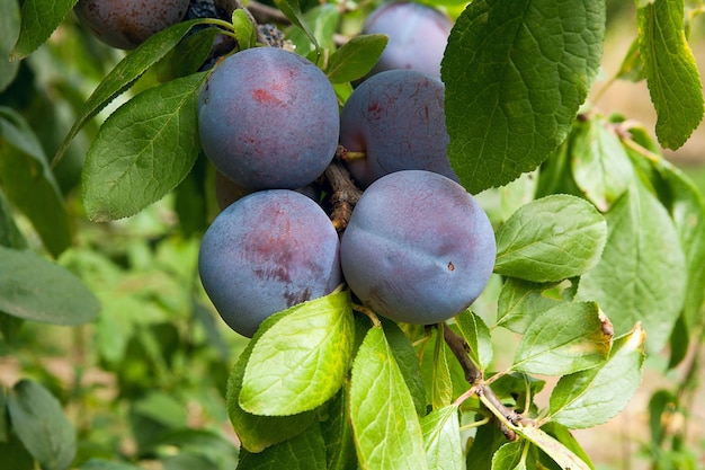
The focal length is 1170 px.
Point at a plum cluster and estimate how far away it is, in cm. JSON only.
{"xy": [293, 228], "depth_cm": 34.3}
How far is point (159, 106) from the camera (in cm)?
37.5
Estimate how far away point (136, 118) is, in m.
0.376
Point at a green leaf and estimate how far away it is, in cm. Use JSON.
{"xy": [640, 269], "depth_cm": 51.2}
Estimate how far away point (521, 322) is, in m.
0.382
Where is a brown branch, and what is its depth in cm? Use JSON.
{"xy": [476, 379], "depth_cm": 36.1}
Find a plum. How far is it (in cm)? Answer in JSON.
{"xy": [417, 248], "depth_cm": 33.9}
